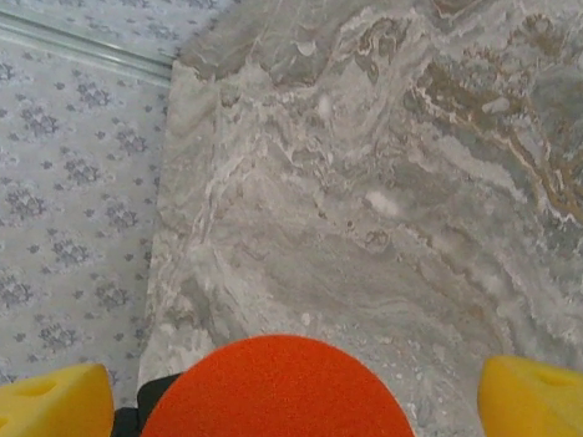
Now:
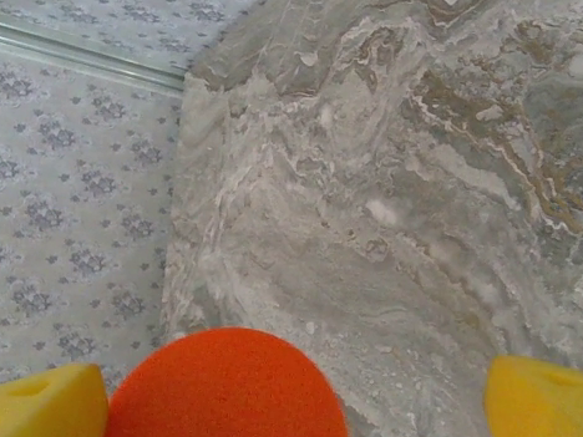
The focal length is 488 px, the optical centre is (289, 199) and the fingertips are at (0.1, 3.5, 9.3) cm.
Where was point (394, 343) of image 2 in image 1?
[394, 333]
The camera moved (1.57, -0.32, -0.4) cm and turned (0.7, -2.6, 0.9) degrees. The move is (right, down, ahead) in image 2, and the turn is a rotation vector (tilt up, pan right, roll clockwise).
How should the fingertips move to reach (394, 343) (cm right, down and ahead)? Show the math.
Same point in image 1: (394, 333)
Lens distortion: small
Without the rotation = (394, 333) rotated by (-0.7, 2.6, -0.9) degrees = (420, 339)
Parallax in x = 420 - 394 = 26 px
Pixels from centre = 420 - 289 = 131 px
Depth = (focal length × move right - pixels from centre × move ahead) / parallax = (488 × 1.57 - 131 × (-0.4)) / 26 = (766.16 - (-52.4)) / 26 = 818.56 / 26 = 31.5 cm
Right of the camera = (x - centre x) × depth / focal length = (394 - 289) × 31.5 / 488 = 6.8 cm
Down from the camera = (y - centre y) × depth / focal length = (343 - 199) × 31.5 / 488 = 9.3 cm
Offset = (right, down, depth) - fingertips = (6.8, 9.3, 31.5) - (0.1, 3.5, 9.3) = (6.7, 5.8, 22.2) cm
Would closing now pinch that exact spot? no
